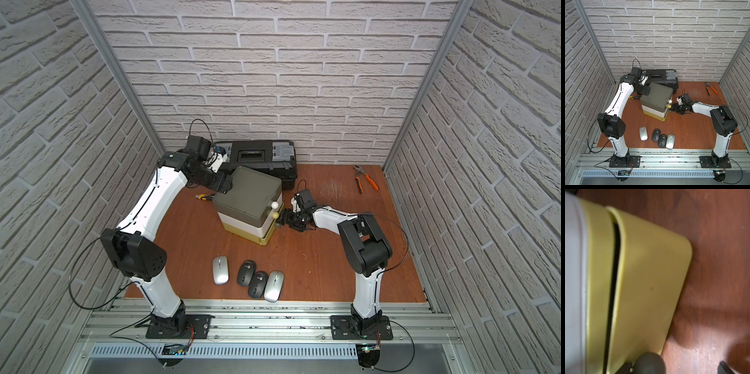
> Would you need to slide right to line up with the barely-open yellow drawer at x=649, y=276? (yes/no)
no
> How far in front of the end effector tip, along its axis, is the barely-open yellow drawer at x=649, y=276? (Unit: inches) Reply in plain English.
Around 0.3 inches forward.
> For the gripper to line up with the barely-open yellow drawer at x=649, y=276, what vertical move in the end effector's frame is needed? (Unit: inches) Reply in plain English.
Move 2.6 inches up.
